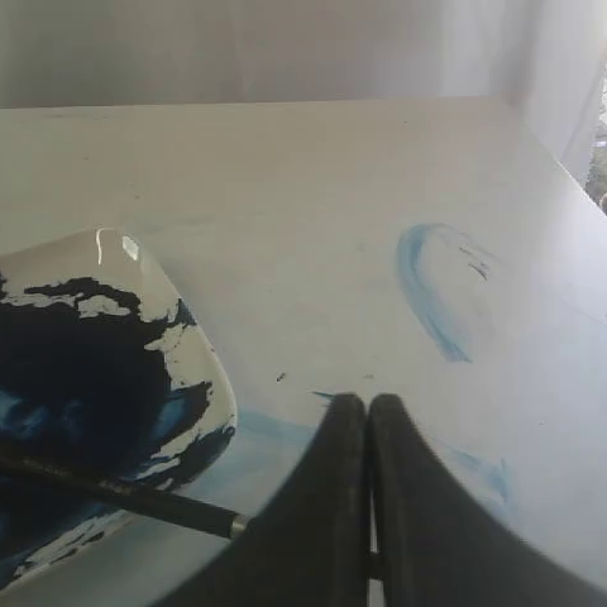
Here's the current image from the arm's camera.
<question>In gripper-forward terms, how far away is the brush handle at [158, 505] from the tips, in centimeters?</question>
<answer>About 11.5 cm.</answer>
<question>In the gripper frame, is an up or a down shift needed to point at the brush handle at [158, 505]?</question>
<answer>In gripper coordinates, the vertical direction toward the brush handle at [158, 505] is down.</answer>
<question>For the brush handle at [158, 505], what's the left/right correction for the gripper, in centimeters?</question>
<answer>Roughly 8.3 cm to the left for the brush handle at [158, 505].</answer>
